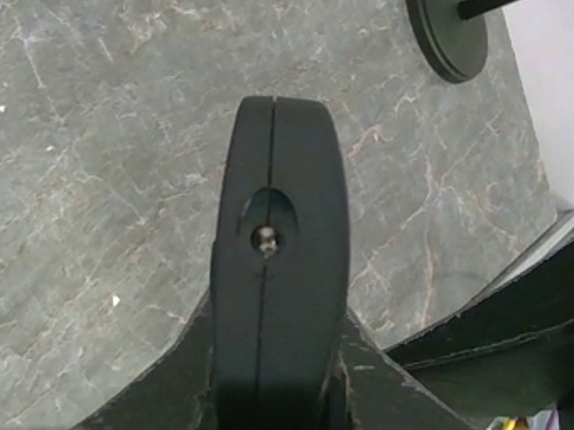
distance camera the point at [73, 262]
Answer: 31.6 cm
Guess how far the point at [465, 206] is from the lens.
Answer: 61.1 cm
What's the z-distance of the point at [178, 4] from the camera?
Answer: 38.9 cm
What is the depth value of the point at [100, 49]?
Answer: 34.5 cm
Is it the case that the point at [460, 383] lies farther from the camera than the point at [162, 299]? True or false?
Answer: False
